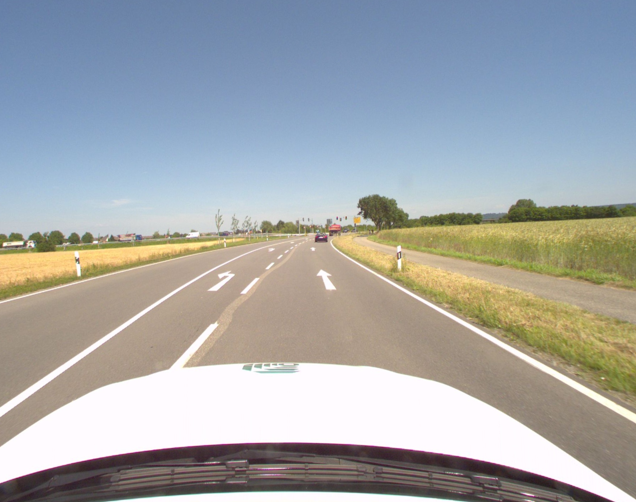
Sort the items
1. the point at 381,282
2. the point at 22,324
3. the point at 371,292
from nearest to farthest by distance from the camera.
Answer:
the point at 22,324 < the point at 371,292 < the point at 381,282

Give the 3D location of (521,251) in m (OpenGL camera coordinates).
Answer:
(8.94, 0.06, -17.28)

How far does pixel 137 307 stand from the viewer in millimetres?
6798

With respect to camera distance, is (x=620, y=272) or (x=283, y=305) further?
(x=620, y=272)

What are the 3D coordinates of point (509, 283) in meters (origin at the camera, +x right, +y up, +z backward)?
(5.04, -0.83, -10.34)

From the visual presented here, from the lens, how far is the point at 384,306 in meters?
7.24

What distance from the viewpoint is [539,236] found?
16603 millimetres

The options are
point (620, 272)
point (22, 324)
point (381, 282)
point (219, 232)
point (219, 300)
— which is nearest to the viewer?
point (22, 324)

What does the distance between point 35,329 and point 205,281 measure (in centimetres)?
581

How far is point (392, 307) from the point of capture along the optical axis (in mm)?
7079

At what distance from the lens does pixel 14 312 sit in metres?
6.34

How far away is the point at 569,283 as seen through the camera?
1045 cm

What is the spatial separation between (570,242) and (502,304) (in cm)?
966

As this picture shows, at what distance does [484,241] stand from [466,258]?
278cm

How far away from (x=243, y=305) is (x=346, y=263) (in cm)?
970

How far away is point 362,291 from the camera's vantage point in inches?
349

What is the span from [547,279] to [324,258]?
1054cm

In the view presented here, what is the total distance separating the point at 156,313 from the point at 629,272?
13.7 m

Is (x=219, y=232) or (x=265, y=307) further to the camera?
(x=219, y=232)

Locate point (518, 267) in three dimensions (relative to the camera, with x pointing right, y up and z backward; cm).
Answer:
(724, -55, -1420)

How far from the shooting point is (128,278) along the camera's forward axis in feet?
37.5

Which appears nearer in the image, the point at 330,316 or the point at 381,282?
the point at 330,316

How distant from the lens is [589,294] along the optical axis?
8.70 m
